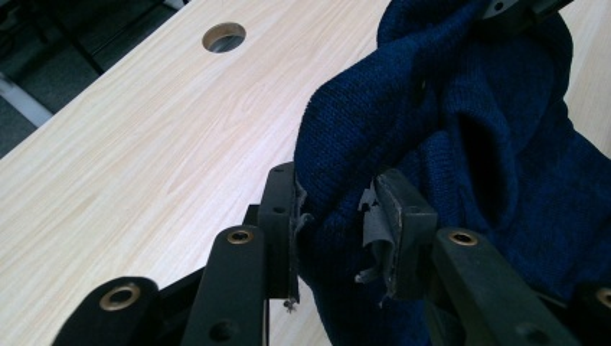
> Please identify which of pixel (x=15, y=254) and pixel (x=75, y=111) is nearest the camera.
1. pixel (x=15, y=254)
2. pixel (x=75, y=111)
1
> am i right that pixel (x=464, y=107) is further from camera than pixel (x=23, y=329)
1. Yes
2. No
2
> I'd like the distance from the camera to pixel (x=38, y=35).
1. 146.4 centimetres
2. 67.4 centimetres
1
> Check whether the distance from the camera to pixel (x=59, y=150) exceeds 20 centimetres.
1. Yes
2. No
1
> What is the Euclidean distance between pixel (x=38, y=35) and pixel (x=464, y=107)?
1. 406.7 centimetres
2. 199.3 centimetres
2
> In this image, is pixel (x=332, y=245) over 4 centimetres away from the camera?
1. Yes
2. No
1
